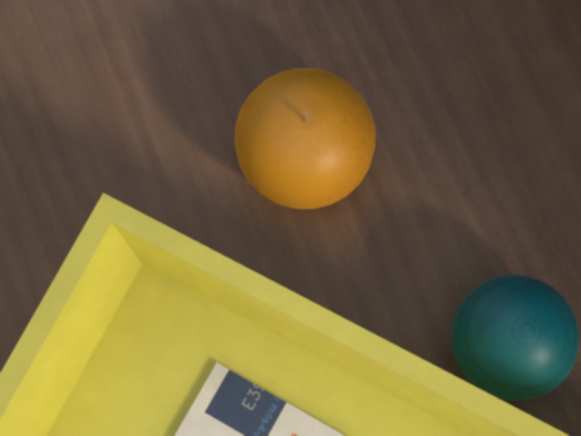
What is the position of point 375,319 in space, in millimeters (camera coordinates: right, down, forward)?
(48, 57, 672)

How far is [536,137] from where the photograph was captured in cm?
69.3

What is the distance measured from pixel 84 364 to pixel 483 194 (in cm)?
24.4

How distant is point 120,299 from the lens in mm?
665

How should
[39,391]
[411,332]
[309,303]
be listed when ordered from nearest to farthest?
[309,303]
[39,391]
[411,332]

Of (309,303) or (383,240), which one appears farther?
(383,240)

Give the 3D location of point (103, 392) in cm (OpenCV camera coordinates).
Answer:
(-10.3, 9.6, 66.0)

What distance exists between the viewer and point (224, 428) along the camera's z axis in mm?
652

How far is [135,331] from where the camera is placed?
26.26 inches

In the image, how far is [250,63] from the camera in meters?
0.702

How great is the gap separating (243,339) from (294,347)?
0.094ft

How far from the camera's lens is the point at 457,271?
67.7cm

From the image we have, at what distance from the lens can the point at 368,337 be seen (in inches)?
21.63

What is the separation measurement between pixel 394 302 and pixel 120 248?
16.3 centimetres

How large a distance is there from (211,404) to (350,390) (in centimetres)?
7.7

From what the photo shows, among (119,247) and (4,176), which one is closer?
(119,247)

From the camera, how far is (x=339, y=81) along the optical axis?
0.641 m
